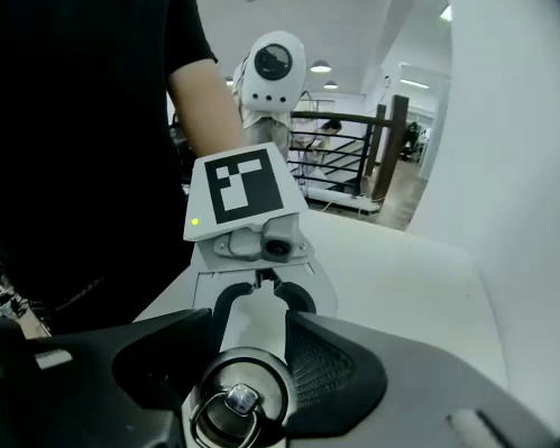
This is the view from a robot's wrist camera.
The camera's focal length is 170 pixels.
How far off is the spot at (x=355, y=273) from whoever took this picture? [millimeters]
Answer: 278 millimeters
So how far is the spot at (x=355, y=273) from the spot at (x=258, y=192)? [millimeters]
Answer: 242 millimeters
For this image, determine the depth of the spot at (x=271, y=275). [millimeters]
Answer: 132 millimeters
how far apart the spot at (x=271, y=275) and the spot at (x=267, y=227)
[millimeters]
Answer: 46 millimeters
Which sits further from the lens, the spot at (x=287, y=181) or the spot at (x=181, y=79)?
Answer: The spot at (x=181, y=79)
Quick check: how far is the spot at (x=287, y=181) from the spot at (x=181, y=79)? [millimeters]
Answer: 246 millimeters
Please report the distance between the lens and the spot at (x=202, y=211). [millimeters]
Answer: 109 millimeters
Distance of the spot at (x=258, y=192) from the lens? [millimeters]
Answer: 113 millimeters
